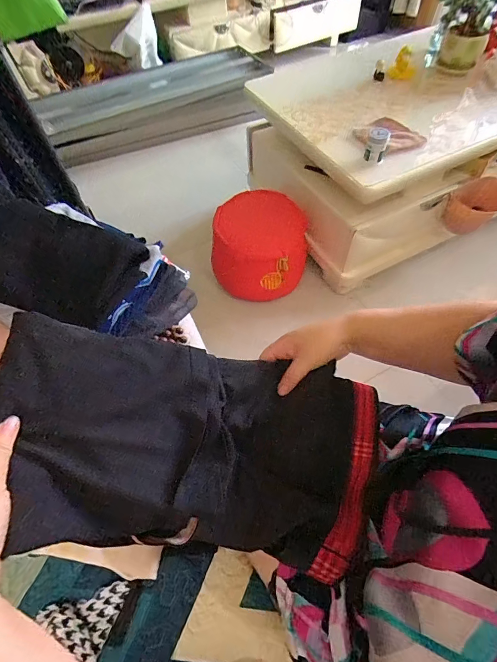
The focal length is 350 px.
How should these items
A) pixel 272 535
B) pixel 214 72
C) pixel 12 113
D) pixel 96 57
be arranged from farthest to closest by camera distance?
pixel 214 72 > pixel 96 57 > pixel 12 113 > pixel 272 535

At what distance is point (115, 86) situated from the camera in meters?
2.113

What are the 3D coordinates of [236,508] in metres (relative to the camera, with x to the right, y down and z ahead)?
(-0.013, 0.196, 0.380)

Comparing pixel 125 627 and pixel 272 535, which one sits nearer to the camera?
pixel 272 535

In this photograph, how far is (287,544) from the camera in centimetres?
39.1

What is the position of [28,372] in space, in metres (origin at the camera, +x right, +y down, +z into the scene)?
(-0.203, 0.038, 0.319)

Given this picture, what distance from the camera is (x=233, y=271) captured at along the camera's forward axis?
1.163m

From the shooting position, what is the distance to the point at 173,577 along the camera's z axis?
1.608ft

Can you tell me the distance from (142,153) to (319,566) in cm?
209.2

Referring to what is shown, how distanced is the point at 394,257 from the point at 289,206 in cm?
41.9

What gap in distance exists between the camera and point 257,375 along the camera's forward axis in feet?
1.540

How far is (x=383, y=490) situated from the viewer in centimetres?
43.6

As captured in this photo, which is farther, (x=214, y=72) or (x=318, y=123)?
(x=214, y=72)

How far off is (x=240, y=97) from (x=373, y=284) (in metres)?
1.360

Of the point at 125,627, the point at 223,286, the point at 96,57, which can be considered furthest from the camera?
the point at 96,57

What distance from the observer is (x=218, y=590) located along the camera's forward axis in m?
0.471

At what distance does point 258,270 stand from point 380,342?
703 mm

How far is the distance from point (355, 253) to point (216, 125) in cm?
150.9

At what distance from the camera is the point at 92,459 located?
1.067ft

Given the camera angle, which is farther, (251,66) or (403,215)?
(251,66)

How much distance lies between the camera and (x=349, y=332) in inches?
18.12

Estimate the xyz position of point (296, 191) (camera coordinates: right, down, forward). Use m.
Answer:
(0.176, -0.510, 1.263)

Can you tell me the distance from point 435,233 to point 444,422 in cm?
98.6
